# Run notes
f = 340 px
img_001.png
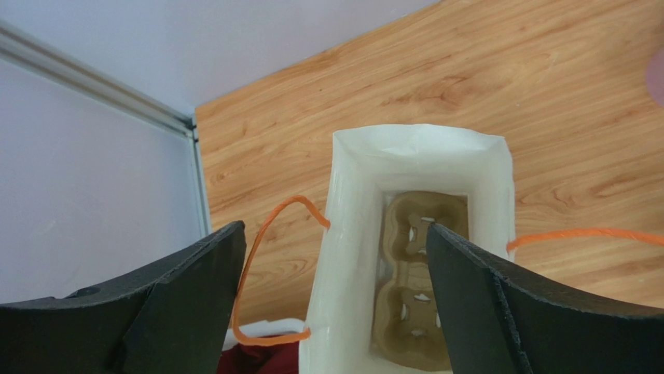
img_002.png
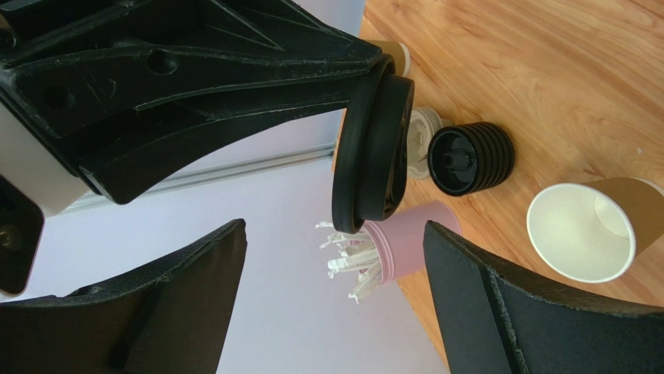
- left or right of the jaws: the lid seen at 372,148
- right
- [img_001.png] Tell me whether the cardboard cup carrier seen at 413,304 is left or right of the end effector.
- From what I can see, right.
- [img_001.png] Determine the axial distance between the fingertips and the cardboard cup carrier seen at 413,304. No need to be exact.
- About 0.08 metres, forward only.
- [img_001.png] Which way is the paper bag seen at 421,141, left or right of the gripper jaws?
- Right!
